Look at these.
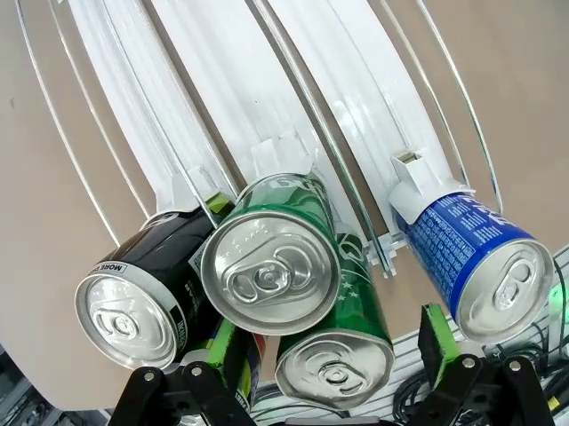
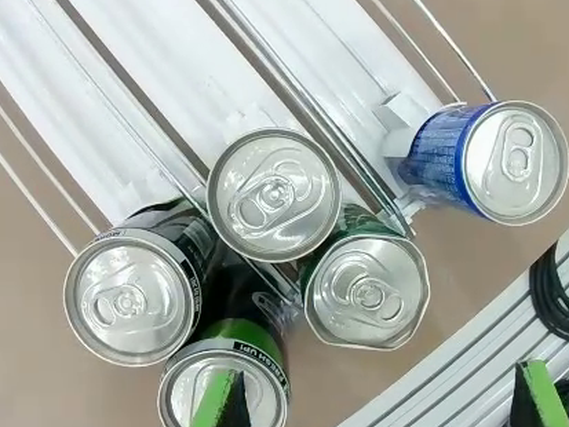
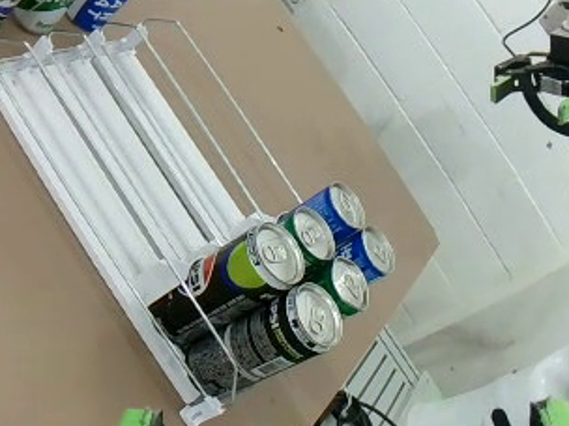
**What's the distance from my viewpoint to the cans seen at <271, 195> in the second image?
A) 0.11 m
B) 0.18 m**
B

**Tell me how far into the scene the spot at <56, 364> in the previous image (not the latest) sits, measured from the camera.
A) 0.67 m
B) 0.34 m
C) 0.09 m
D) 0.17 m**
B

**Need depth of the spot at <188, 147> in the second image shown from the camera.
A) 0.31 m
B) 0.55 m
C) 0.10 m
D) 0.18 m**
A

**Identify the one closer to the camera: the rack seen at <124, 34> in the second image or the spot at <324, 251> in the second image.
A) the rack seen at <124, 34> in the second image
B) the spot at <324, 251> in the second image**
B

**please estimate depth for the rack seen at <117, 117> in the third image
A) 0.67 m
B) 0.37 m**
A

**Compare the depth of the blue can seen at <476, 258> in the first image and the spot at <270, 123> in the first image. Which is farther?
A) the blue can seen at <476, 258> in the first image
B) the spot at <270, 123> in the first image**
B

